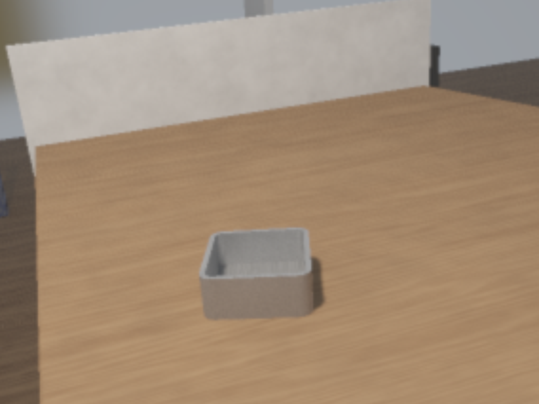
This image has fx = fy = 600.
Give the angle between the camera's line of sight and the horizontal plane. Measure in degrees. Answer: 19 degrees
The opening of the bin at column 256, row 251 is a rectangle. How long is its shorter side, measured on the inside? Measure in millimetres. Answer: 68 millimetres
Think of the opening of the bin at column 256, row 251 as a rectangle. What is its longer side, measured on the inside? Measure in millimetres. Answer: 77 millimetres
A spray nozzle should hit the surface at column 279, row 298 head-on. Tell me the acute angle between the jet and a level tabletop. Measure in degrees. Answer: 0 degrees
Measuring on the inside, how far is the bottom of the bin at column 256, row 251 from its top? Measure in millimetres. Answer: 27 millimetres
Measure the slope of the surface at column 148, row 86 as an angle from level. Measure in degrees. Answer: 90 degrees
